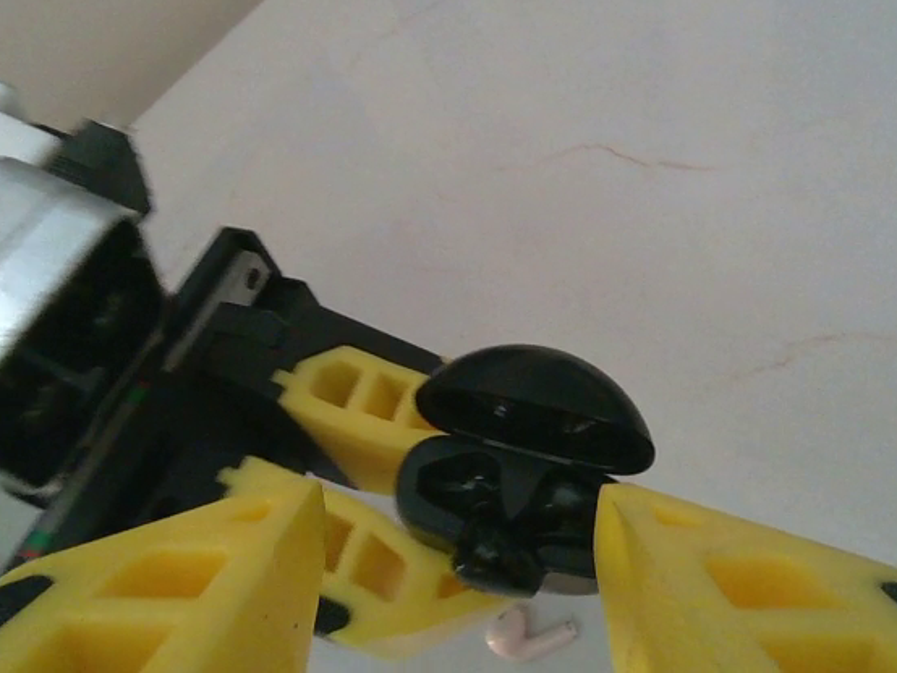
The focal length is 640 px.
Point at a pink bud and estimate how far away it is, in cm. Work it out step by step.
Position in the image: (527, 643)
Opposite edges: (491, 625), (561, 647)
Span in pixels = sqrt((561 - 491)^2 + (647 - 625)^2) = 73 px
True span ≈ 2.6 cm
Distance from the camera = focal length * true span / span in pixels = 640 * 2.6 / 73 = 22.8 cm
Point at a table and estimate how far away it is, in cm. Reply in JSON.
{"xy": [666, 91], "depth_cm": 35.2}
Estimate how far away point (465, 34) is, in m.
0.449
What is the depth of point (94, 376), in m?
0.110
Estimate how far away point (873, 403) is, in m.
0.235
